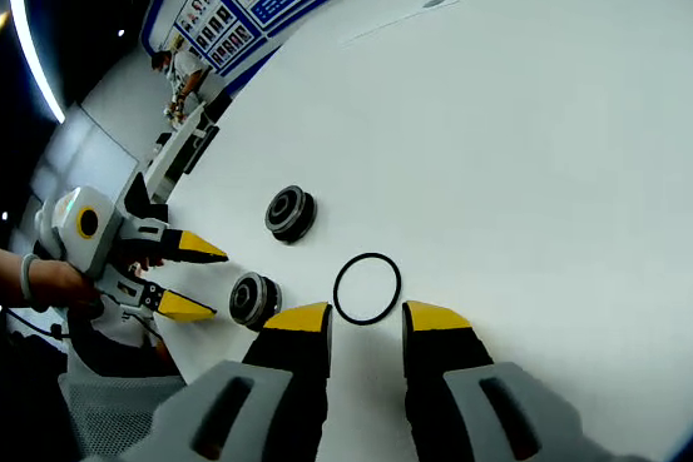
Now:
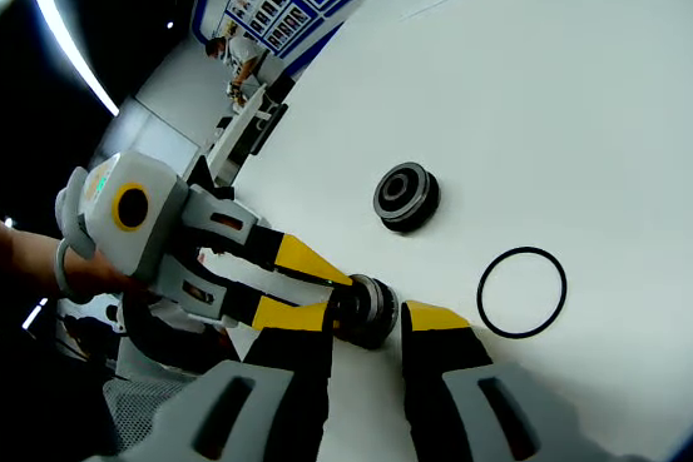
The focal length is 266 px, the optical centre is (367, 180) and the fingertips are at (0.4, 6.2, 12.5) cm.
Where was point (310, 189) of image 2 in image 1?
[227, 207]
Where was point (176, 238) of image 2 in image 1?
[114, 250]
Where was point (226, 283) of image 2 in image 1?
[144, 283]
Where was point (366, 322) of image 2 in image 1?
[251, 313]
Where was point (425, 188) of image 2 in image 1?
[300, 205]
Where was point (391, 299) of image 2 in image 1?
[275, 294]
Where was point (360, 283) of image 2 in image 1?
[252, 280]
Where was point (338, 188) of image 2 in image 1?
[247, 206]
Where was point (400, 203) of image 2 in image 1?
[282, 218]
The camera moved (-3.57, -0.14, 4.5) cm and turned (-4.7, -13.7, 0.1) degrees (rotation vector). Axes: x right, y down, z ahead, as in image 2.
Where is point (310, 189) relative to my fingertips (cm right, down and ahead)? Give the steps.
Same point in image 1: (227, 207)
Lens distortion: too large to triangulate
Estimated depth ≈ 29.2 cm
Right of the camera = (x - centre x) * depth / focal length = (310 - 367) * 29.2 / 266 = -6.3 cm
Down from the camera = (y - centre y) * depth / focal length = (189 - 180) * 29.2 / 266 = 1.0 cm
From the fingertips = (right, down, depth) - fingertips = (-6.3, 1.0, 29.2) - (0.4, 6.2, 12.5) = (-6.7, -5.2, 16.7) cm
Is that point where the fingertips would close? no
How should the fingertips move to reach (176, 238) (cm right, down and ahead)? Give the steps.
Same point in image 1: (114, 250)
Lens distortion: too large to triangulate
Estimated depth ≈ 14.5 cm
Right of the camera ≈ -13.2 cm
Down from the camera ≈ 4.0 cm
From the fingertips = (right, down, depth) - fingertips = (-13.2, 4.0, 14.5) - (0.4, 6.2, 12.5) = (-13.6, -2.2, 2.0) cm
Is that point where the fingertips would close? no
